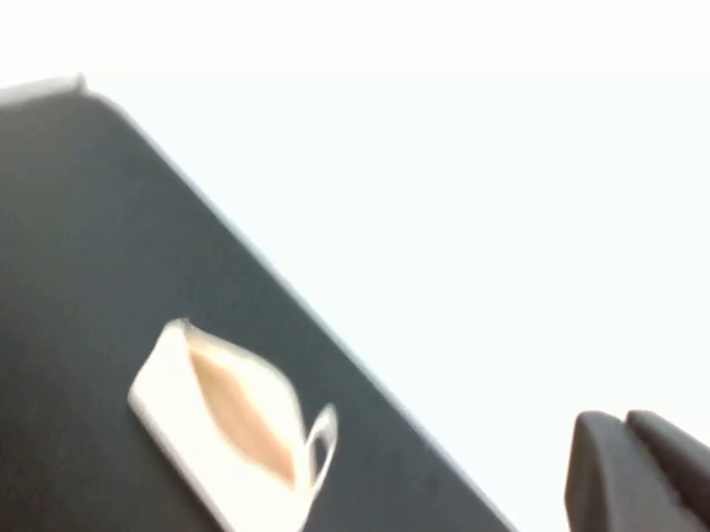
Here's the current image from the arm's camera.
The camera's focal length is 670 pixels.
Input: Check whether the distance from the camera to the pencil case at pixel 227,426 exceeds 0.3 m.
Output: yes
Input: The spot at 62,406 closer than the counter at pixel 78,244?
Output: yes
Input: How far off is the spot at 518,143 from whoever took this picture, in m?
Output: 0.576 m
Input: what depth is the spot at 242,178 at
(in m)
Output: 0.785 m
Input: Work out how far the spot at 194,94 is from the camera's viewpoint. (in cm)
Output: 77.4 cm
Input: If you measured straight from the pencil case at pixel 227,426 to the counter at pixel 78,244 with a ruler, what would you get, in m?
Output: 0.237 m
